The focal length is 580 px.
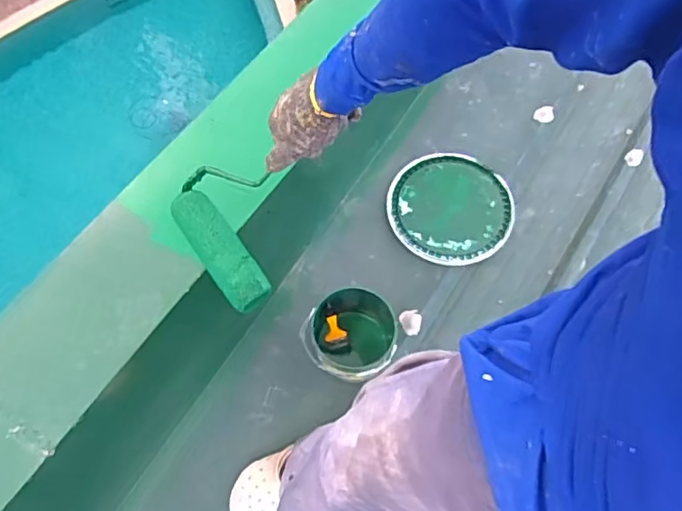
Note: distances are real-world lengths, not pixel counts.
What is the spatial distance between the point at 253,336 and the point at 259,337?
14 mm

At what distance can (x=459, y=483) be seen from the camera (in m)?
0.505

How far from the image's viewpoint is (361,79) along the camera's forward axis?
21.99 inches

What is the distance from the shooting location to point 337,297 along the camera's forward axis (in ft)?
4.050

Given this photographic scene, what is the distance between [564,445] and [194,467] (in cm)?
110.7

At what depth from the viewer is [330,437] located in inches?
26.07

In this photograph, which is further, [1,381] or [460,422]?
[1,381]

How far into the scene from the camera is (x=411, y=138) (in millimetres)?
1608

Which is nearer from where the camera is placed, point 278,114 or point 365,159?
point 278,114

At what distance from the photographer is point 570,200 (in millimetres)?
1610

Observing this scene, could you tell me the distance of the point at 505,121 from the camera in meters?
1.637

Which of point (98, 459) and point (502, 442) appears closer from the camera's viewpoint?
point (502, 442)

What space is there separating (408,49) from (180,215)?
16.98 inches

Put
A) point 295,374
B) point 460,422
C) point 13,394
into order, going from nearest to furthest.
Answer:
point 460,422 < point 13,394 < point 295,374

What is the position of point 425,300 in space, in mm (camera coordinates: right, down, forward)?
(207, 113, 1464)

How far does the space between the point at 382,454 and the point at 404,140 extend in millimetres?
1160

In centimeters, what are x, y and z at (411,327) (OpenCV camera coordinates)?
(16.5, 17.2, 140.5)

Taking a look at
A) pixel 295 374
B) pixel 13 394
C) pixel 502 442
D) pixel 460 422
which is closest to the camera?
pixel 502 442

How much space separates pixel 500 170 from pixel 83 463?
4.272 ft

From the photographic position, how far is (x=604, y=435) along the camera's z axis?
32.3 centimetres

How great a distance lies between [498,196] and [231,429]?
2.923ft

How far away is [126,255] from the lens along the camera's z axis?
3.106 ft

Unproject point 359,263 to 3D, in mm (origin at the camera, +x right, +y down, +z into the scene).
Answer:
(42, 19, 1477)
